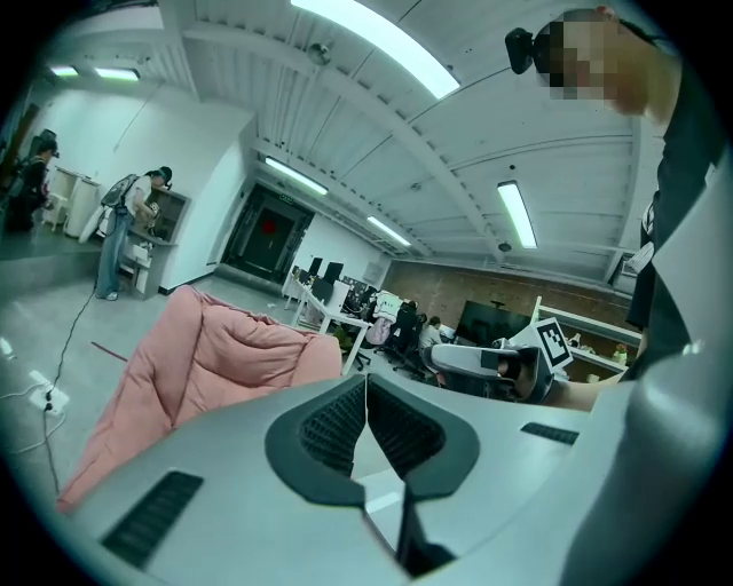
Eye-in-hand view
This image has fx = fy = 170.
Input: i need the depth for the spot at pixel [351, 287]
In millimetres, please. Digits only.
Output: 2041
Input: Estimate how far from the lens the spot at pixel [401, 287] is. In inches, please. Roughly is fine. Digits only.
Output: 225
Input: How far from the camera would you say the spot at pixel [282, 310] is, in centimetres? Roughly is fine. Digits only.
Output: 375
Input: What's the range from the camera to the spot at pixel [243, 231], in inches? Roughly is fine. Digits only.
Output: 176
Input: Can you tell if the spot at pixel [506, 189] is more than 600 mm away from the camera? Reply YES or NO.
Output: YES.
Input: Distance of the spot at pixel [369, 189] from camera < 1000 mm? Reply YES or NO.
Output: NO.
